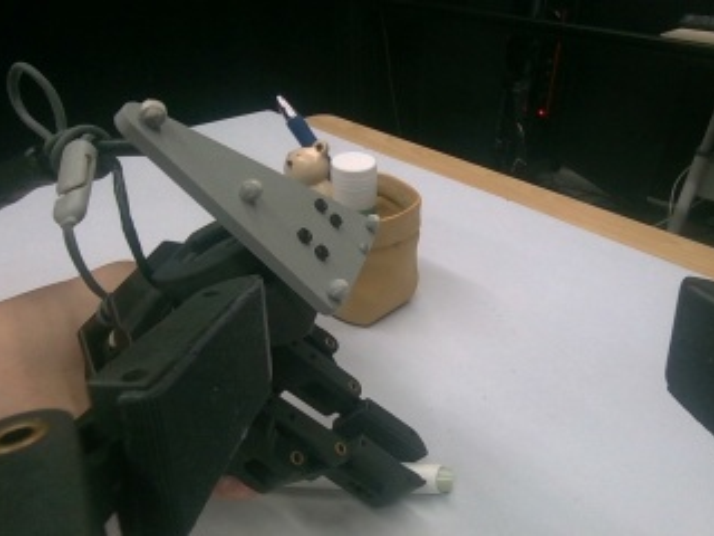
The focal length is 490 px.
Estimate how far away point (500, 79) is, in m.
1.554
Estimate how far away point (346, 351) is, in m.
0.294
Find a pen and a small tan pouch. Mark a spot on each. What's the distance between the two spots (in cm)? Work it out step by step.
Pen: at (297, 126), depth ≈ 30.2 cm
Small tan pouch: at (387, 282), depth ≈ 30.2 cm
Difference in the image plane ≈ 11.2 cm
Depth difference = 30.2 - 30.2 = 0.0 cm
Distance = sqrt(difference in the image plane^2 + depth difference^2) = sqrt(11.2^2 + 0.0^2) = 11.2 cm
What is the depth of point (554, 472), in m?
0.232
